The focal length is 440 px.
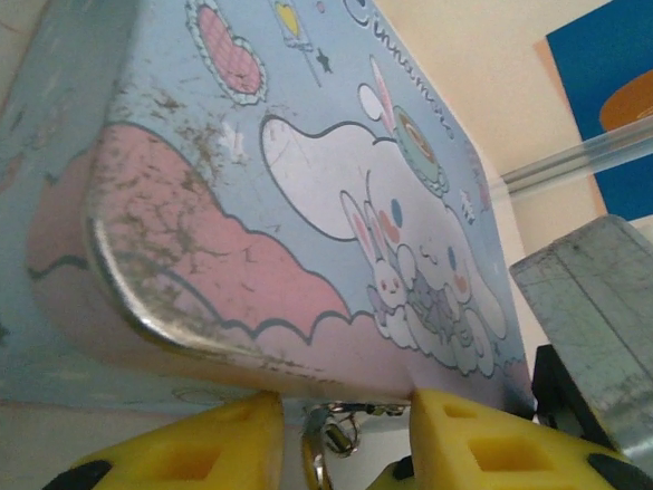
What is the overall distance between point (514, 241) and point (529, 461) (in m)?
0.609

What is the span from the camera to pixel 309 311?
0.238 ft

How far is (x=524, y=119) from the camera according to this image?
635 millimetres

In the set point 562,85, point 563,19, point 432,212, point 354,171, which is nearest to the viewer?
point 354,171

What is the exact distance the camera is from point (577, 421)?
0.385 feet

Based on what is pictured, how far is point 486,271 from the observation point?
0.155 meters

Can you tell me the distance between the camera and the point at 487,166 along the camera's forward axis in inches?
24.74

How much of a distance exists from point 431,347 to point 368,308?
1.04 inches

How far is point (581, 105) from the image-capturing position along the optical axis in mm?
616

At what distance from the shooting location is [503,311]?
0.157 meters

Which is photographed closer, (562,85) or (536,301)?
(536,301)

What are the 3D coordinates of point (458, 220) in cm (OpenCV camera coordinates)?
(4.5, -0.8, 14.8)

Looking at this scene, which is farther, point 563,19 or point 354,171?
point 563,19

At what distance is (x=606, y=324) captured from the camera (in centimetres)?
6.6

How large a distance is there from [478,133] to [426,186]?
22.84 inches

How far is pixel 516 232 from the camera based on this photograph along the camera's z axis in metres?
0.664

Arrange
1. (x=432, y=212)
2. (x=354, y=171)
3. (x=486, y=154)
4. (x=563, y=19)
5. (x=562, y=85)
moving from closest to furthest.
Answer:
(x=354, y=171), (x=432, y=212), (x=563, y=19), (x=562, y=85), (x=486, y=154)

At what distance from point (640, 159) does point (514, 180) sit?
188 millimetres

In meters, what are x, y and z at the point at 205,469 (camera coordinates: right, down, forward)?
(-0.019, 0.036, 0.070)

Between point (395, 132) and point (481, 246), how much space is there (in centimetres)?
6.0

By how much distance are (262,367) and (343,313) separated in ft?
0.071

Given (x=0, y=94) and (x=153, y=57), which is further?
(x=0, y=94)

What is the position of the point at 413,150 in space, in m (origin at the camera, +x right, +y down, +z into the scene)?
(0.027, -0.029, 0.134)
